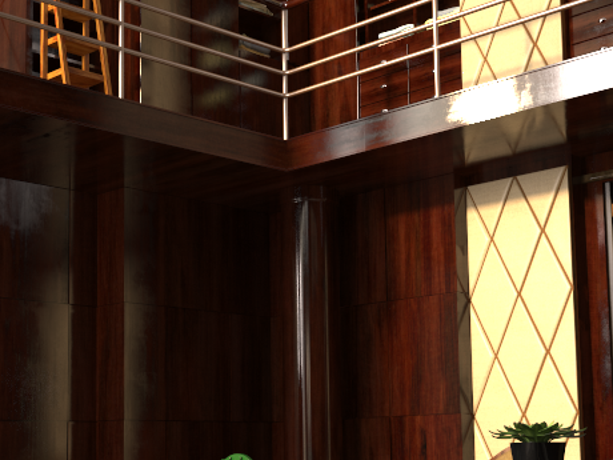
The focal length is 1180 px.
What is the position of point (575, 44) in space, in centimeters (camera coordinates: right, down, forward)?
(130, -90, 584)

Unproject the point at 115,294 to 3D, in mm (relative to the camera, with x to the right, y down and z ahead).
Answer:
(-1002, 336, 6172)

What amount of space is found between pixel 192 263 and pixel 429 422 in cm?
157

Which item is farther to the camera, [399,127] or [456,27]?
[456,27]

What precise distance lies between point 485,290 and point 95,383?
2093 millimetres

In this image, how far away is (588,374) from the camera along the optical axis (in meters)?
5.57

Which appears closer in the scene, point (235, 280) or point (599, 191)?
point (599, 191)

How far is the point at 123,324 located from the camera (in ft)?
20.0

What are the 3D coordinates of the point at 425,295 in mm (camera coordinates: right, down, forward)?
(613, 337, 6073)

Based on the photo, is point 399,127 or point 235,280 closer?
point 399,127

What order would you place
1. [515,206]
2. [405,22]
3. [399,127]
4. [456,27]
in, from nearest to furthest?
[399,127] < [515,206] < [456,27] < [405,22]

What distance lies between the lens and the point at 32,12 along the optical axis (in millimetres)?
5970

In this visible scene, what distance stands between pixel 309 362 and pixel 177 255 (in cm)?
95

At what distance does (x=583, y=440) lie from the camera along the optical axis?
5.47 m

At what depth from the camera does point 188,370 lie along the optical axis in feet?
20.8

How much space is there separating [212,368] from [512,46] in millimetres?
2331

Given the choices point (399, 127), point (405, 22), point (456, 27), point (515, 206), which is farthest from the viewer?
point (405, 22)

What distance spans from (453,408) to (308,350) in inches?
32.2

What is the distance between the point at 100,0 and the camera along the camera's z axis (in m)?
6.42

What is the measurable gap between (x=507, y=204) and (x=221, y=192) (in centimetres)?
154

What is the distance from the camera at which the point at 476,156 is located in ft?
18.8

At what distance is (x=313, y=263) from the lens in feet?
20.4

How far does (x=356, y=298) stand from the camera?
21.0 feet
